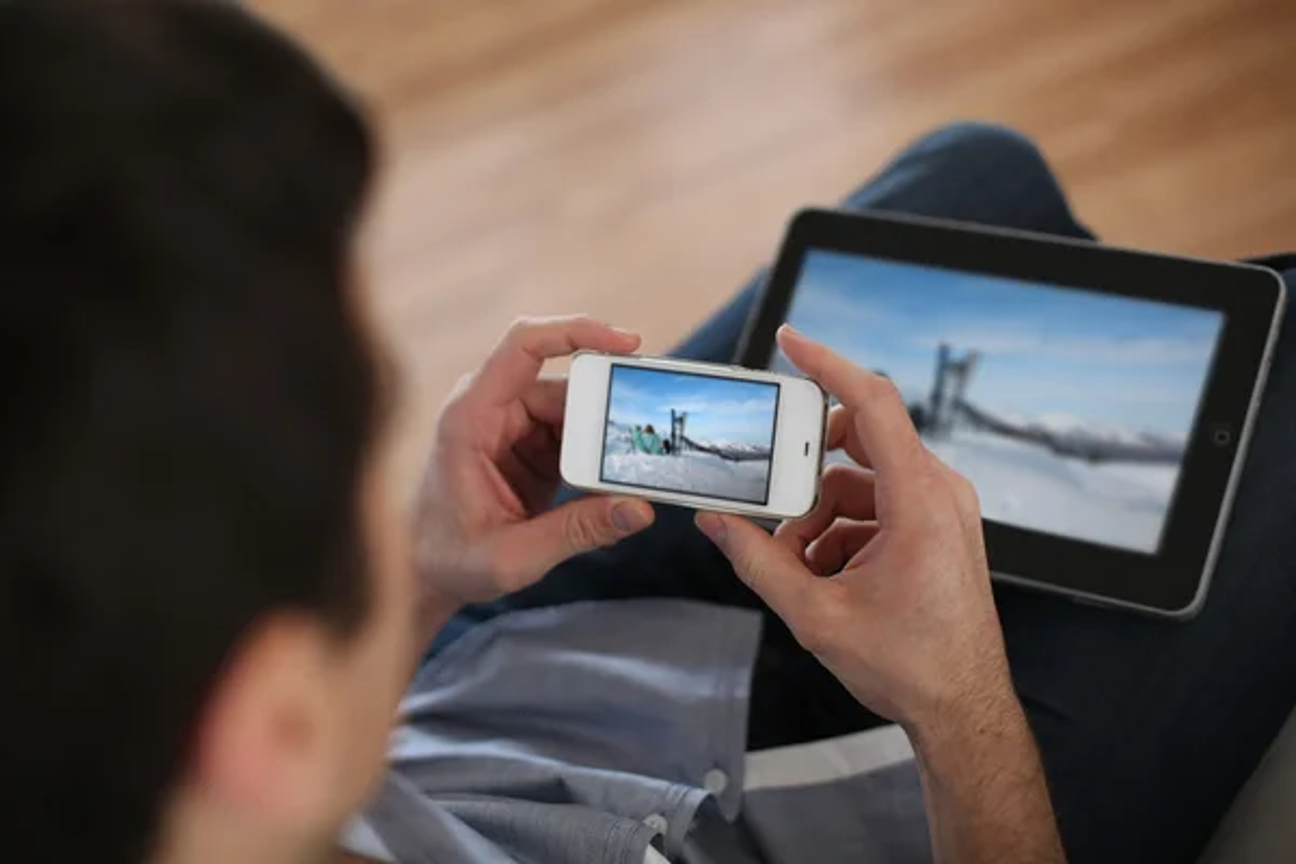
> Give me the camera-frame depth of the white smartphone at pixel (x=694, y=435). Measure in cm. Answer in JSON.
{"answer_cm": 74.7}
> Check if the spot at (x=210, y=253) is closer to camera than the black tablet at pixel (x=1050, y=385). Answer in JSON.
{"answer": true}
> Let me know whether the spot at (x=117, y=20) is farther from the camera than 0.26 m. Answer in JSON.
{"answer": true}
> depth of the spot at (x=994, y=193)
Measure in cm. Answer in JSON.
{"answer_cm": 91.1}
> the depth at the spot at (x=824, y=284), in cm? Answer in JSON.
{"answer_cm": 86.6}
